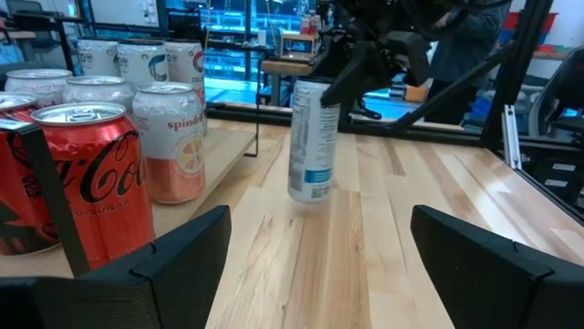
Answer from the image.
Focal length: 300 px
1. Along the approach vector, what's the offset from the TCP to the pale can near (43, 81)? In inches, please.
7.9 inches
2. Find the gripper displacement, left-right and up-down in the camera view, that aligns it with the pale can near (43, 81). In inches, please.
10.1 inches left, then 1.4 inches up
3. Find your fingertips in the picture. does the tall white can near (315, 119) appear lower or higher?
higher
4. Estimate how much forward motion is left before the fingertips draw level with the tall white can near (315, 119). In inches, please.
9.5 inches
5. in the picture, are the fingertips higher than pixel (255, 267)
yes
